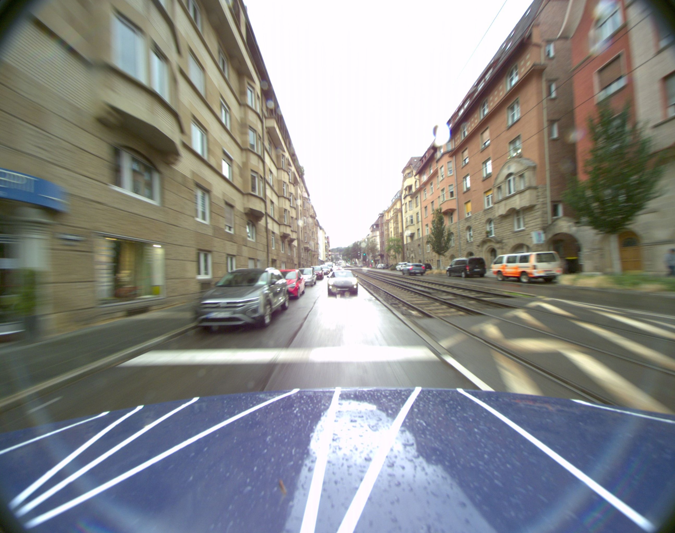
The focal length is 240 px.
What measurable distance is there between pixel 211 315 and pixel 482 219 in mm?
29417

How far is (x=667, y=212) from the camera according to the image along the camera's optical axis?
11.7m

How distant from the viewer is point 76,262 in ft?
19.5

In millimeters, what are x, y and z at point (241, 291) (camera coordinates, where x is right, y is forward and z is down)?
(-2675, 6513, 602)

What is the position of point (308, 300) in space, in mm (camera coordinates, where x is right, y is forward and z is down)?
(-1485, 11827, 1574)

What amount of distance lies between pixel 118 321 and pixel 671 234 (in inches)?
928

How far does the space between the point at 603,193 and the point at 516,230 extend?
11.6m

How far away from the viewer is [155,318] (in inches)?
305

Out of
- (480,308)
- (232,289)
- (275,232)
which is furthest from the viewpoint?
(275,232)

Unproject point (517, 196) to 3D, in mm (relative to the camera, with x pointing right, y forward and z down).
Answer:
(15590, 20637, -6327)

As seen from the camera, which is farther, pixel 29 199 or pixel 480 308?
pixel 480 308

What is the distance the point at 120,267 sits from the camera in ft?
25.4

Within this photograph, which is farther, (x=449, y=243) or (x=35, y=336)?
(x=449, y=243)

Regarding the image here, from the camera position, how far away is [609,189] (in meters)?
10.7

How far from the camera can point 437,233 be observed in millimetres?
29414

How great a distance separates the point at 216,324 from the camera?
5.32 m

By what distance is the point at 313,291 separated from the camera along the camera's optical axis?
1564 centimetres

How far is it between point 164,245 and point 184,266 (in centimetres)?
138

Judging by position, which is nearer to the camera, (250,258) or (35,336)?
(35,336)

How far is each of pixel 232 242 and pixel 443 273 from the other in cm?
2326

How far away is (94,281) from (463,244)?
3398 cm

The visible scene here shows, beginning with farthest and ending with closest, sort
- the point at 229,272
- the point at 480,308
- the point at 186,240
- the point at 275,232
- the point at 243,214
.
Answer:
the point at 275,232, the point at 243,214, the point at 229,272, the point at 186,240, the point at 480,308

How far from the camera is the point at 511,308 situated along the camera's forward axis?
776 centimetres
